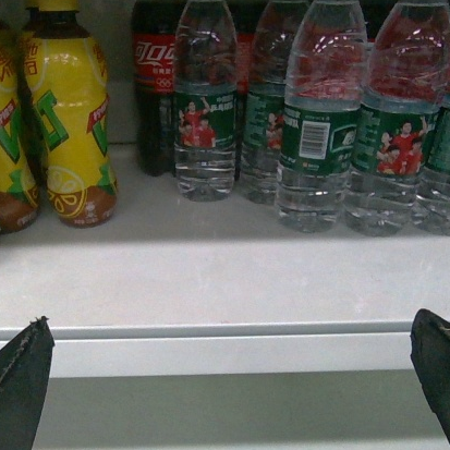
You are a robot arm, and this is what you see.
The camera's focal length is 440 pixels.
Input: How far away along the pointing direction is the red label located at 154,49 from the gripper fingertips? Roughly is fine. Don't use digits.
Output: forty centimetres
Input: How much lateral travel brings the tool tip in line with the red label located at 154,49? Roughly is fine. Don't use digits.
Output: left: four centimetres
